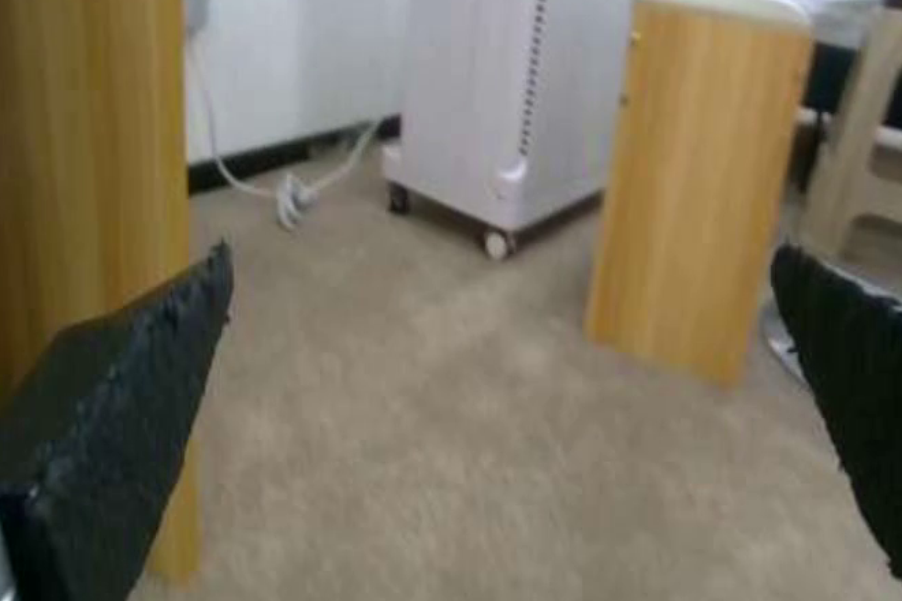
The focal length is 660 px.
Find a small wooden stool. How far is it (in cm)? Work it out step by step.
Location: (718, 66)
Edge pixels: (613, 162), (779, 195)
Apparent size = √((779 − 613)² + (195 − 162)²) = 169 px
Physical size ≈ 23.0 cm
Distance = focal length × physical size ÷ apparent size = 660 × 23.0 ÷ 169 = 89.8 cm
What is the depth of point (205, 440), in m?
0.740
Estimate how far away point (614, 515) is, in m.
0.733
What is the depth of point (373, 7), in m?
1.629
